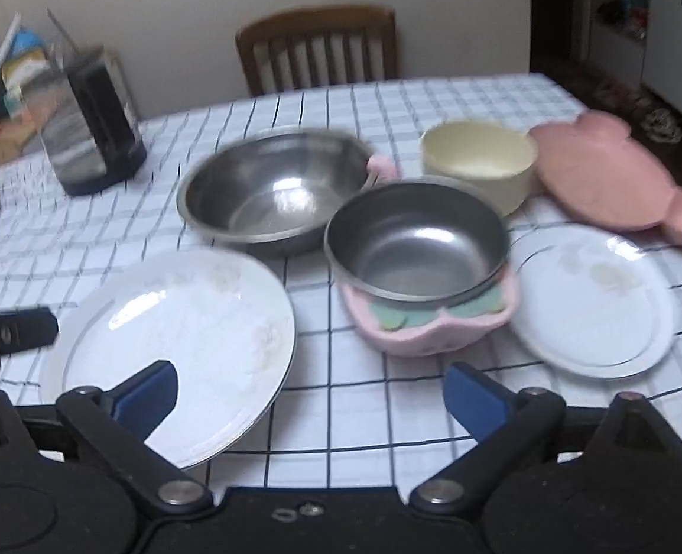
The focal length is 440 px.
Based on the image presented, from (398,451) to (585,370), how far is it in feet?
0.46

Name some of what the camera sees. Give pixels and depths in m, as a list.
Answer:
- big steel bowl [272, 190]: 0.455 m
- pink mouse-shaped plate [611, 172]: 0.417 m
- large white plate [181, 339]: 0.331 m
- small white plate [597, 301]: 0.308 m
- pink-shelled steel bowl [416, 245]: 0.330 m
- cream bowl [478, 155]: 0.434 m

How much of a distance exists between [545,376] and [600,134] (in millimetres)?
345

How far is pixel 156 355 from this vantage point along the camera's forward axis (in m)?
0.32

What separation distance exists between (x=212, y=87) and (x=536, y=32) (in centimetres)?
245.1

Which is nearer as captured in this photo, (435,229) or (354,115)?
(435,229)

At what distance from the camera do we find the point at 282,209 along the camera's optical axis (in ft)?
1.43

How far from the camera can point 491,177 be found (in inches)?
13.79

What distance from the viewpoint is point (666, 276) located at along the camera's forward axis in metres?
0.31

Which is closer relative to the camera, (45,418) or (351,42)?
(45,418)

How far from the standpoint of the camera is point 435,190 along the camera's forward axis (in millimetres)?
321

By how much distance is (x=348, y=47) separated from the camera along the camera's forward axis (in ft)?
3.78

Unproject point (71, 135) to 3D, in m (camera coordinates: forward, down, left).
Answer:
(0.465, -0.181, 0.343)

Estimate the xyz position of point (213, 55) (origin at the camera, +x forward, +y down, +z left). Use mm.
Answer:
(1147, -655, 373)

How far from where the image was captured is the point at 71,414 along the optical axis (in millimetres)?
72

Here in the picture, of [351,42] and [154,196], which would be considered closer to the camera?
[154,196]

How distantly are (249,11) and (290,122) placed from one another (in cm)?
75.0

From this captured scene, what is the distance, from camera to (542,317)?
307mm
